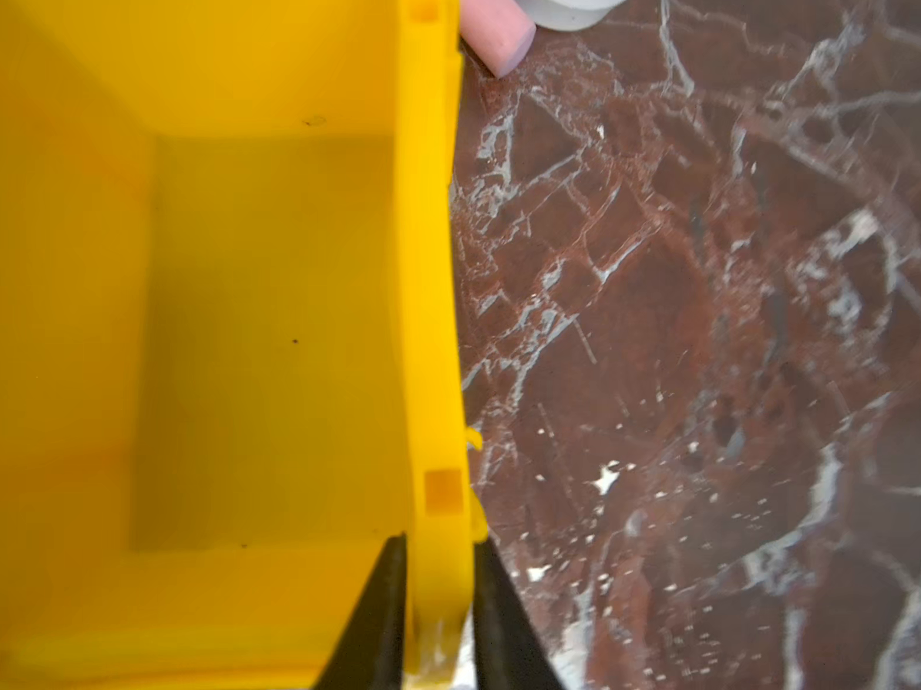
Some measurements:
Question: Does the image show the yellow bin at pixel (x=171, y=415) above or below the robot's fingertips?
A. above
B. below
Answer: A

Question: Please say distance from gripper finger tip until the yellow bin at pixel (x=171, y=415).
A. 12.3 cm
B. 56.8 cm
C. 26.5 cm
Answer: A

